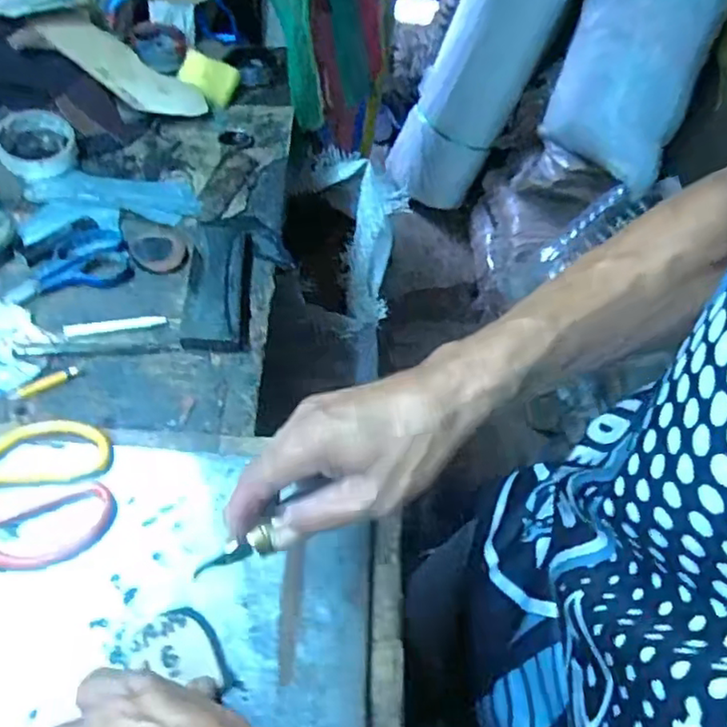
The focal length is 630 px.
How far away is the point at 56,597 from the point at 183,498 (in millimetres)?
94

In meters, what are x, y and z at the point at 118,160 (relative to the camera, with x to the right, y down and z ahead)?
(-0.299, -0.248, 0.747)

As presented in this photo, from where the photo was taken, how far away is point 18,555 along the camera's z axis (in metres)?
0.402

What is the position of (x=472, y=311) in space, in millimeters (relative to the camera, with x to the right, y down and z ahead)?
(314, -153, 1839)

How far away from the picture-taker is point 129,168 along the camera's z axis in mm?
740

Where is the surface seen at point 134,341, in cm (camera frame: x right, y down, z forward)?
(-20.0, -1.9, 54.5)

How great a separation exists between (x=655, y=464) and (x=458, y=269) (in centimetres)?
165.3

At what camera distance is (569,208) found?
5.622 feet

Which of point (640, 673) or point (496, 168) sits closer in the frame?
point (640, 673)

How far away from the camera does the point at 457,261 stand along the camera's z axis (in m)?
1.884

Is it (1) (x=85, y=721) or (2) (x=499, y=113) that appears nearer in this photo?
(1) (x=85, y=721)

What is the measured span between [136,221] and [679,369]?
0.546 m

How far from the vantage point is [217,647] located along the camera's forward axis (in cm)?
37.9

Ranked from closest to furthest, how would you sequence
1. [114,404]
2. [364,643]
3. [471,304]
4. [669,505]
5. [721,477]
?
1. [721,477]
2. [669,505]
3. [364,643]
4. [114,404]
5. [471,304]

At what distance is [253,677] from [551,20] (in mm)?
1945

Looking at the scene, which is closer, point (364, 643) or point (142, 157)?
point (364, 643)

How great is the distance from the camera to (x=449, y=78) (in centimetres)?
186.6

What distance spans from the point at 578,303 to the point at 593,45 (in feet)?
4.873

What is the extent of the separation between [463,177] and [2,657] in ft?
6.197

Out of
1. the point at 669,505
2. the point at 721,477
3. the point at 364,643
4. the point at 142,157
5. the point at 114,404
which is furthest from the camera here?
the point at 142,157

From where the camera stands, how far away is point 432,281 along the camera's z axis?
185.1cm

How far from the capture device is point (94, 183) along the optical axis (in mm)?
700

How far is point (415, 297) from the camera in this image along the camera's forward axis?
5.936 feet
